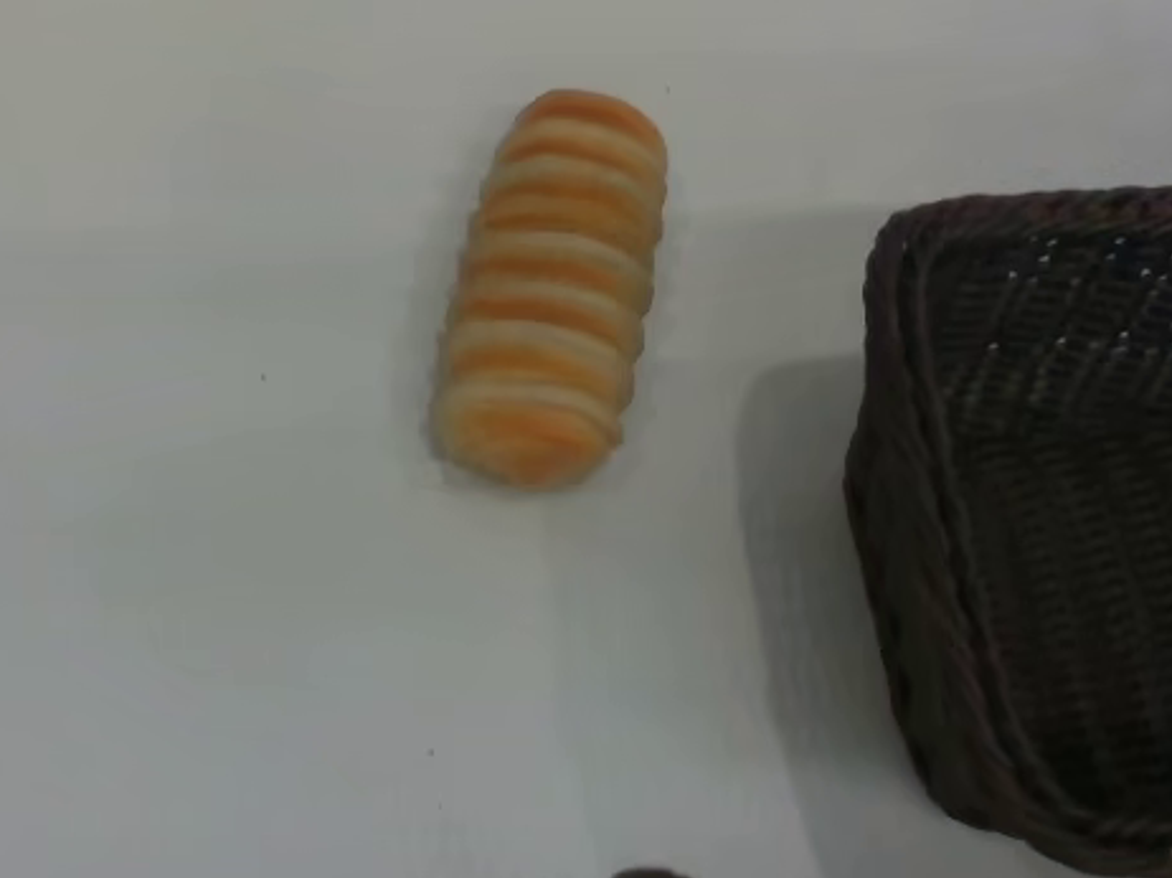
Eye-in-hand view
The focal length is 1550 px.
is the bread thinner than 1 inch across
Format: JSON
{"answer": false}
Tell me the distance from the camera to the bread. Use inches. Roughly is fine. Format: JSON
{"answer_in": 20}
